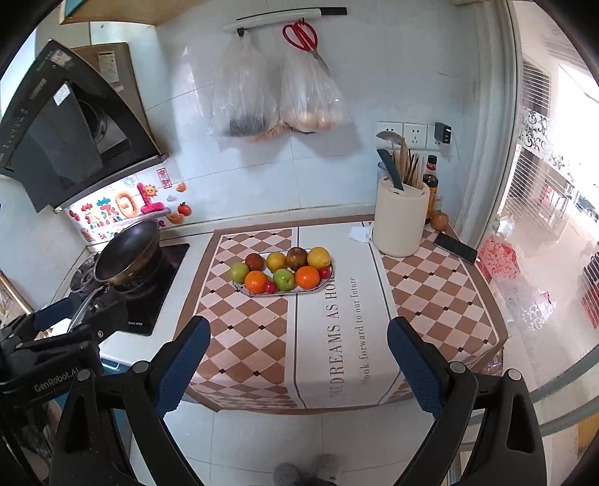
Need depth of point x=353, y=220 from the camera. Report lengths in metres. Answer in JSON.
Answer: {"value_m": 0.803}
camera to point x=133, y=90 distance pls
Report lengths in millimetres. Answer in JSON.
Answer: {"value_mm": 443}
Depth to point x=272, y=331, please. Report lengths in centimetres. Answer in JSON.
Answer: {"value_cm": 53.1}
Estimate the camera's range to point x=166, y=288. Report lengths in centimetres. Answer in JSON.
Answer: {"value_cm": 67.2}
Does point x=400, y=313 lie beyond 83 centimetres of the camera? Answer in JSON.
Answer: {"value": false}
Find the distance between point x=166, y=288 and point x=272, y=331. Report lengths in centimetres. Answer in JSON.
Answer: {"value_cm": 40.6}
